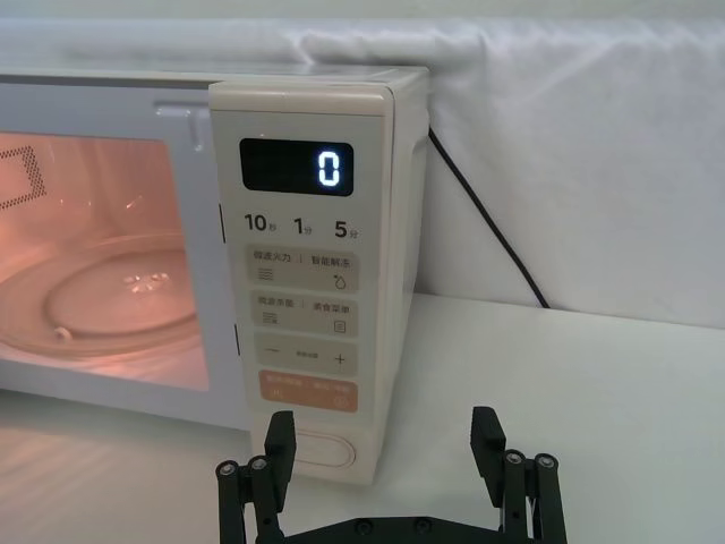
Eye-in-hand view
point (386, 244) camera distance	212 mm
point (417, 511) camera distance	293 mm
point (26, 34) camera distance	507 mm
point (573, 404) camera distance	383 mm
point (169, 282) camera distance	443 mm
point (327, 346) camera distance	242 mm
